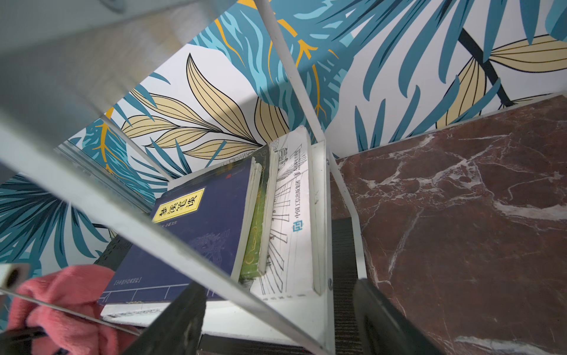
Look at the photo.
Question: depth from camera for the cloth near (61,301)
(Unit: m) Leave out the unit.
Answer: 0.242

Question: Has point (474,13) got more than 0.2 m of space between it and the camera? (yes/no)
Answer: yes

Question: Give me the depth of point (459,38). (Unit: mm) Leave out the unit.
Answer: 332

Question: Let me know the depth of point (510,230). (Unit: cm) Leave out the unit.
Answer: 24.9

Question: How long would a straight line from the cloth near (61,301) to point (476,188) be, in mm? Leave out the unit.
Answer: 577

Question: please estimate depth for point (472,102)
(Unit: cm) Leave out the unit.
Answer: 38.8

